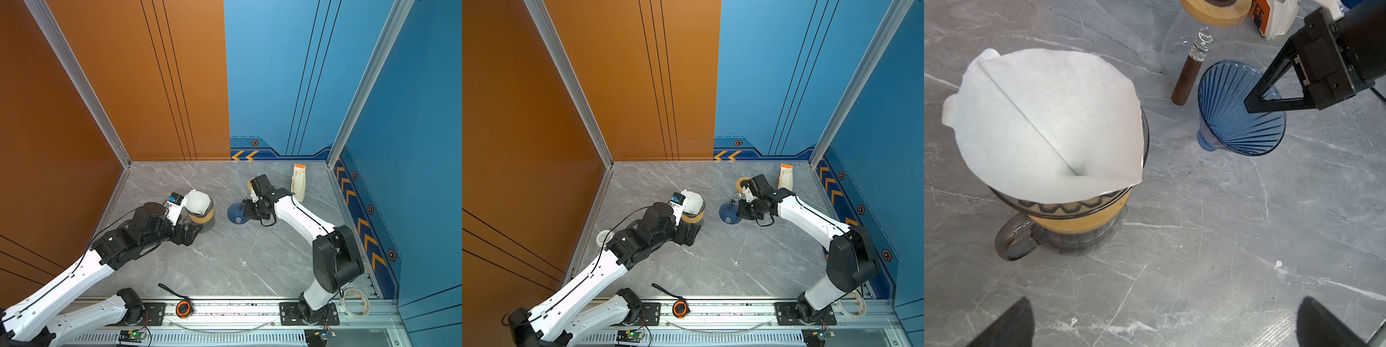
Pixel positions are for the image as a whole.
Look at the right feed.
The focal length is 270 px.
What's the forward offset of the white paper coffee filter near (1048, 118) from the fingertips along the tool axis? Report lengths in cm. For the fingertips to be even with the white paper coffee filter near (1048, 118), the arm must advance 13.0 centimetres.
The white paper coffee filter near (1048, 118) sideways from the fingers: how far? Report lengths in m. The lateral offset of the white paper coffee filter near (1048, 118) from the gripper fingertips is 0.084 metres to the left.
